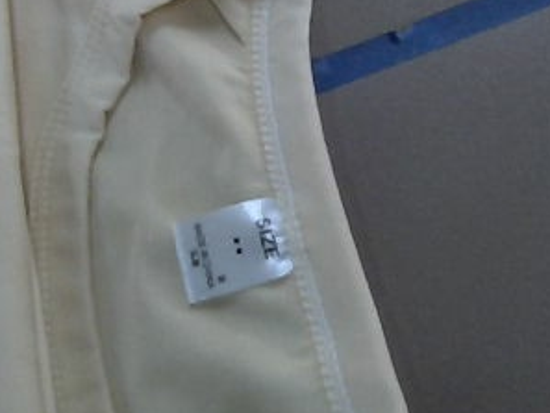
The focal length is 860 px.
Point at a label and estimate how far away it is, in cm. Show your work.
Location: (232, 250)
Edges: (181, 264), (284, 233)
Size in the image = sqrt((284 - 181)^2 + (264 - 233)^2) = 108 px
Physical size: about 2.6 cm
Depth = focal length * physical size / size in the image = 860 * 2.6 / 108 = 20.7 cm
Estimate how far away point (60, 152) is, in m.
0.225
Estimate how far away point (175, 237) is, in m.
0.209
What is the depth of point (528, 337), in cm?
18.6
